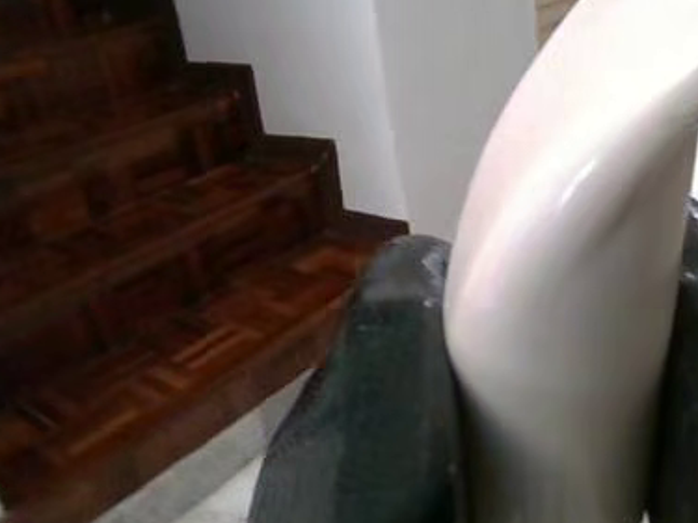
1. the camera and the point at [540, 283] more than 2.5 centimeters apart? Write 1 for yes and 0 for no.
1
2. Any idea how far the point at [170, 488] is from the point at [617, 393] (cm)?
Straight line: 121 centimeters.
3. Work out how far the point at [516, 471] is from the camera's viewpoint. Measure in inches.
Roughly 3 inches from the viewpoint.
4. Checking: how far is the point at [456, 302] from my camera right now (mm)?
Somewhere near 64 millimeters.
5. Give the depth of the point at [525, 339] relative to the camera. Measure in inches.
I'd estimate 2 inches.
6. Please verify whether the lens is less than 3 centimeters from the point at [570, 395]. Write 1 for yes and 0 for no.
0
